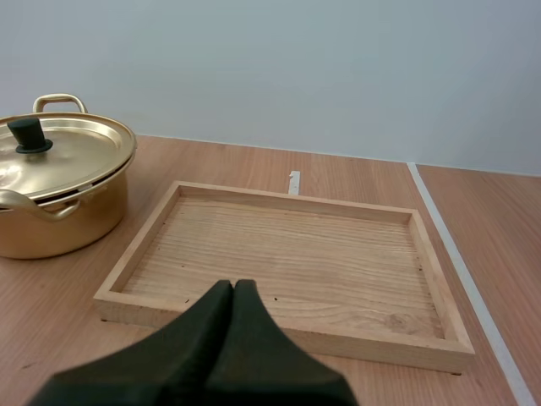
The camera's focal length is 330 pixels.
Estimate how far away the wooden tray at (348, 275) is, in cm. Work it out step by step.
Actual size ≈ 25.8 cm
Edge pixels: (128, 247), (450, 293)
Apparent size = √((450 − 128)² + (293 − 247)²) = 325 px
Distance from the camera = focal length × actual size / apparent size = 330 × 25.8 / 325 = 26.2 cm
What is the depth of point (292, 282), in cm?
26.9
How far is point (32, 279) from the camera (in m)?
0.265
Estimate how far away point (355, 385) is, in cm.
21.3
